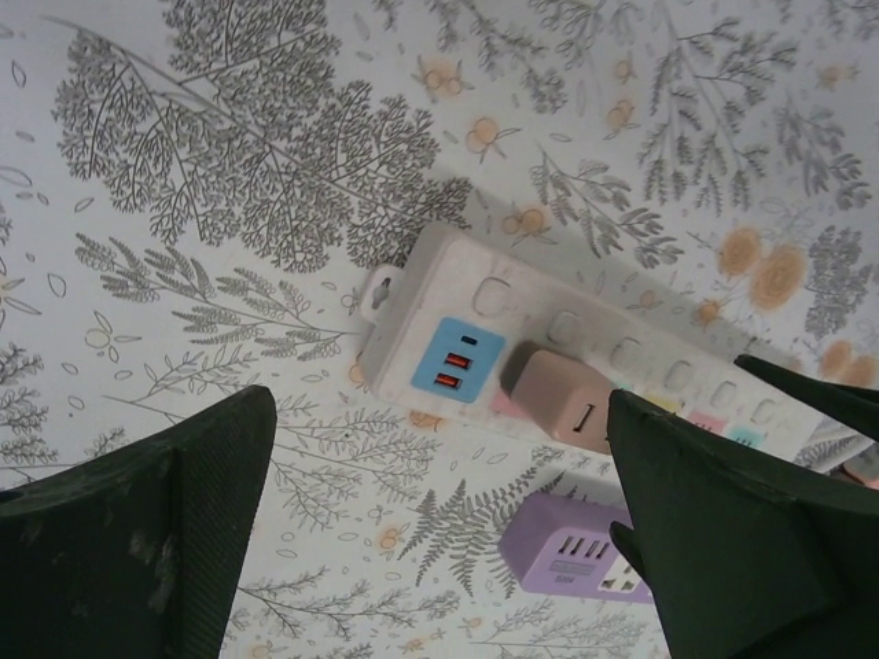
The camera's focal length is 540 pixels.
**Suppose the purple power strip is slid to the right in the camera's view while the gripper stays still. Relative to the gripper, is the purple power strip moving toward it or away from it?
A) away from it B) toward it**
A) away from it

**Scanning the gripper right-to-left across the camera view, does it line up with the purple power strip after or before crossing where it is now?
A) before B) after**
A) before

